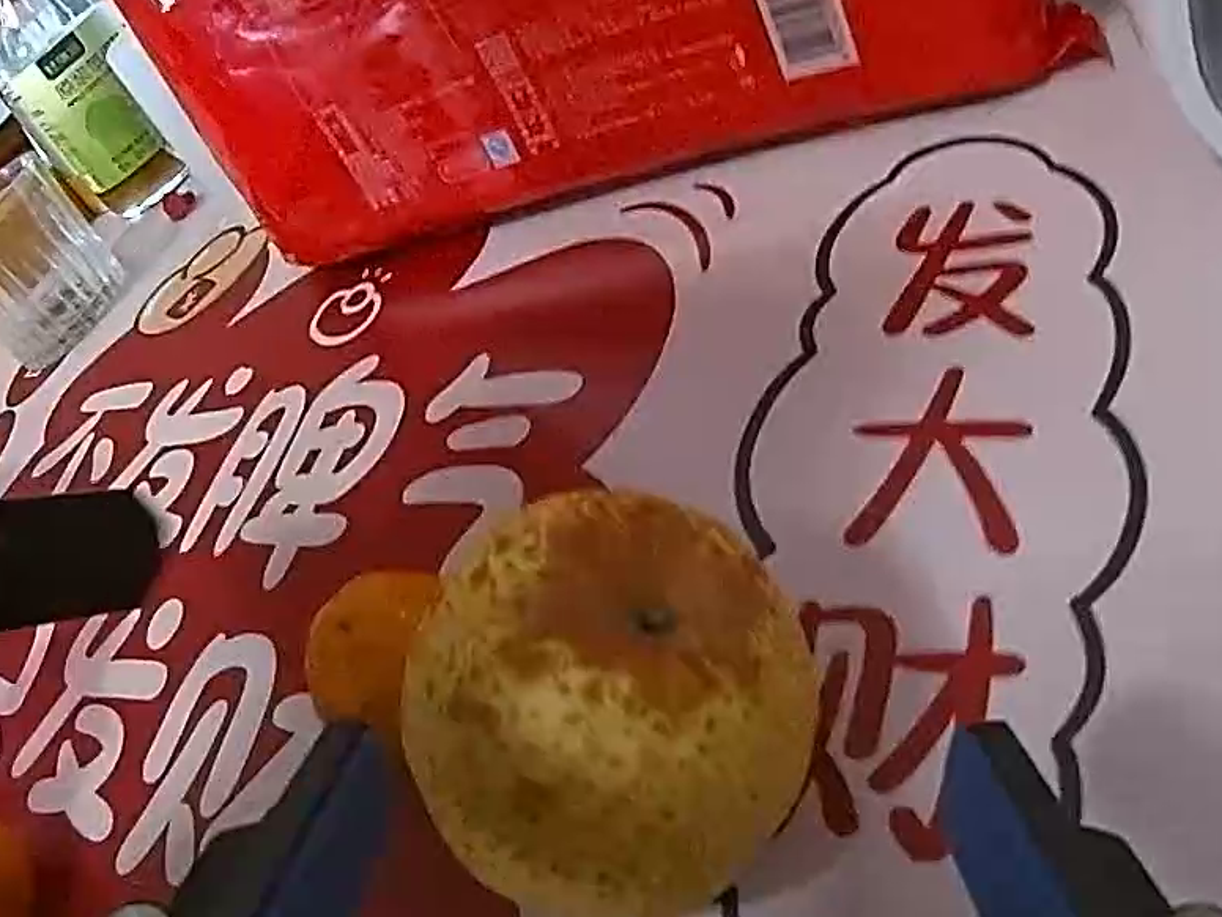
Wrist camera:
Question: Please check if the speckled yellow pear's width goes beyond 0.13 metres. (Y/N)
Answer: N

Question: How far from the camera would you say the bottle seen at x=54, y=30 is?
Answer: approximately 0.411 metres

